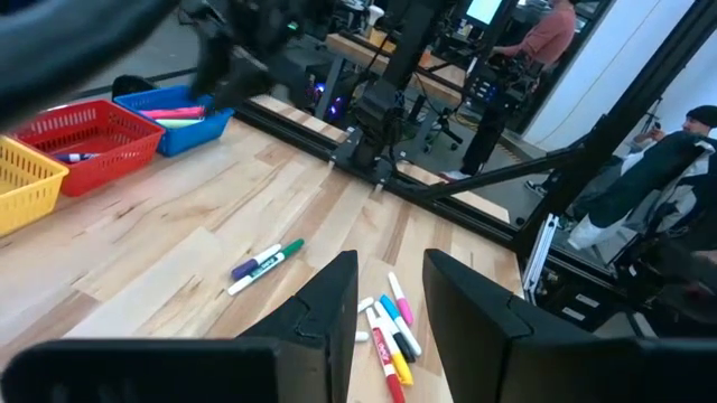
The gripper, to aim squarely at the red marker @ (382, 348), must move in the image down.
Laterally, the green-capped marker @ (272, 262) lies away from the gripper tips by 12.4 centimeters left.
To be level with the red marker @ (382, 348), the gripper must still advance 24.0 centimeters.
